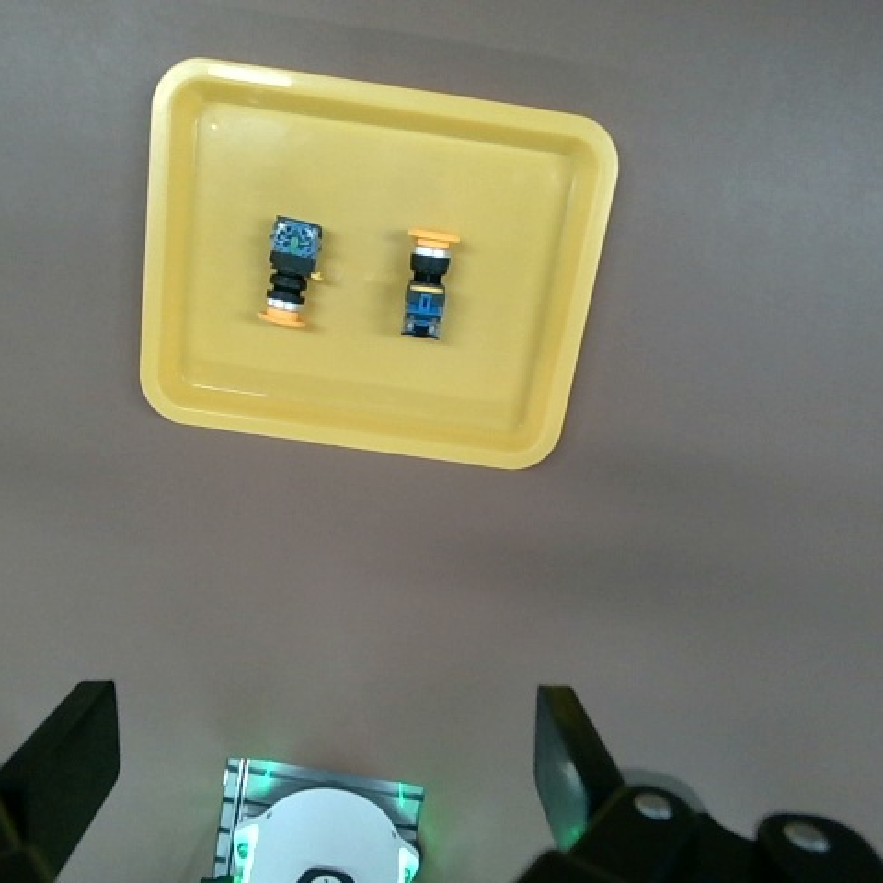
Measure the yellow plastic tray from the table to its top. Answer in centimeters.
3 cm

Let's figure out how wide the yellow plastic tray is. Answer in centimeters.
33 cm

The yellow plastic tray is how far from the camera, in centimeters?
54 cm

